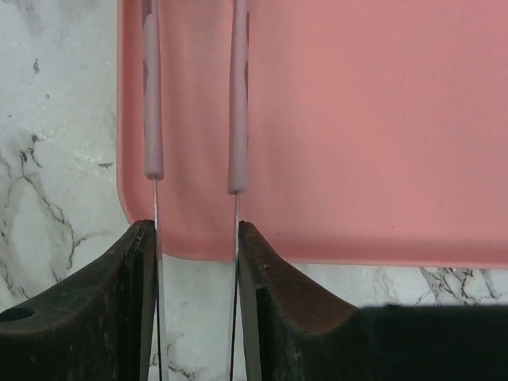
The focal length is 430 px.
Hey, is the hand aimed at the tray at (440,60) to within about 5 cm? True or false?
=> false
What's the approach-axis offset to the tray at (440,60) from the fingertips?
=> About 3.0 in, forward only.
